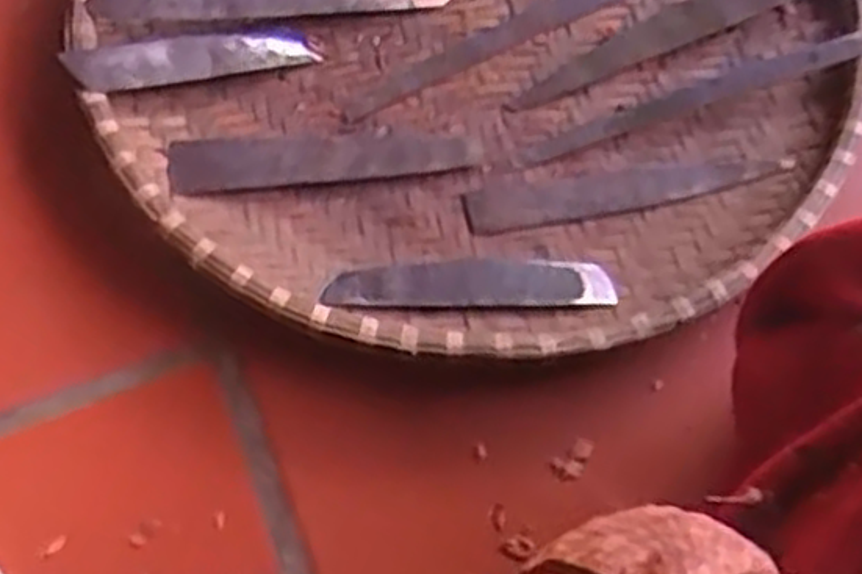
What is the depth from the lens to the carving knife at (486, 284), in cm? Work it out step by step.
Opposite edges: (324, 288), (614, 284)
Real size parallel to the image plane ≈ 11.5 cm
Size in the image = sqrt((614 - 324)^2 + (288 - 284)^2) = 290 px
Focal length ≈ 1100 px
Depth = focal length * real size / size in the image = 1100 * 11.5 / 290 = 43.6 cm
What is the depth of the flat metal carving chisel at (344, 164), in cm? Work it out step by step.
Opposite edges: (168, 170), (477, 148)
Real size parallel to the image plane ≈ 13.2 cm
Size in the image = sqrt((477 - 168)^2 + (170 - 148)^2) = 310 px
Depth = focal length * real size / size in the image = 1100 * 13.2 / 310 = 46.8 cm
